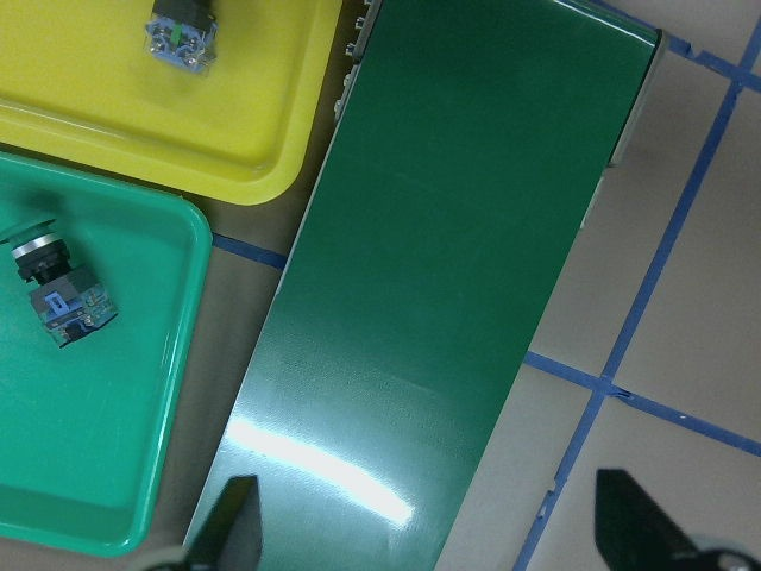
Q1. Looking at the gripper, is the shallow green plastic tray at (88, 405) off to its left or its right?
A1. left

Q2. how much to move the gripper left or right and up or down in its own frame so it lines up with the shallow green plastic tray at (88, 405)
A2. left by 21.7 centimetres, down by 5.0 centimetres

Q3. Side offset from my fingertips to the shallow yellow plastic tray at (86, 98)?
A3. left by 20.4 centimetres

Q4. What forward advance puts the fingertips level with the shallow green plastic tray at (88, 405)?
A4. 21.9 centimetres

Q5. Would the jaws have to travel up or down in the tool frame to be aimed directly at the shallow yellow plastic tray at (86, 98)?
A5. up

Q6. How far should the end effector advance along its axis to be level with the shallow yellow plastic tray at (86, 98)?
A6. 21.3 centimetres

